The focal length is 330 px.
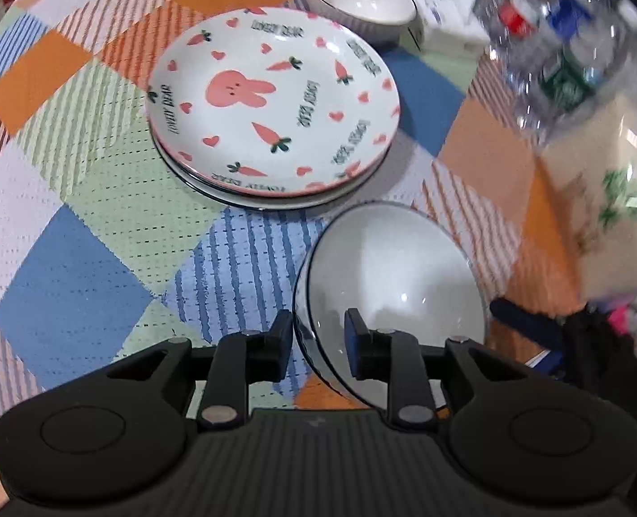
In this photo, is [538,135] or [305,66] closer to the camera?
[305,66]

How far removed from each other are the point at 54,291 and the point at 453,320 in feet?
0.953

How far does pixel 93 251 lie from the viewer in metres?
0.217

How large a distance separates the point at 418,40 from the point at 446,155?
16.5cm

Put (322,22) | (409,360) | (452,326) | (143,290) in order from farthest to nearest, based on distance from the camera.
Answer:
(322,22), (143,290), (452,326), (409,360)

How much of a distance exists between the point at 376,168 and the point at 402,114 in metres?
0.108

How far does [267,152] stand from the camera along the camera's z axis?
239mm

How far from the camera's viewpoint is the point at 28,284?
0.196m

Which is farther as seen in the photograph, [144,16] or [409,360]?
[144,16]

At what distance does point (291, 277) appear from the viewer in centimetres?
24.6

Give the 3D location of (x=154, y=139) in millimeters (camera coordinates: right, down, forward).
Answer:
(-113, -81, 200)

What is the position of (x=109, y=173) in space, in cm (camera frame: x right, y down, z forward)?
(-17.4, -6.8, 23.2)

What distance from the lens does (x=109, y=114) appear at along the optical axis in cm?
24.3

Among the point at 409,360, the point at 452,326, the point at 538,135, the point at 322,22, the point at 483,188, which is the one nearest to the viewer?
the point at 409,360

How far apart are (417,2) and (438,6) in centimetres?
2.5

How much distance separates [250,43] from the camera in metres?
0.259

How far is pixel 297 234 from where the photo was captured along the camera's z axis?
0.836 feet

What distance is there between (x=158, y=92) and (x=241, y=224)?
4.85 inches

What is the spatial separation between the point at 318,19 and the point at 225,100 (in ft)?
0.400

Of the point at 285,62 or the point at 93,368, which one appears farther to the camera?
the point at 285,62

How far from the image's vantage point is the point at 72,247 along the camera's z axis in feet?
0.700

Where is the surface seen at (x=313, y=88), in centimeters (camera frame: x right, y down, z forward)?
(-0.4, -14.7, 26.3)

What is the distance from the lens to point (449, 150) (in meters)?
0.306
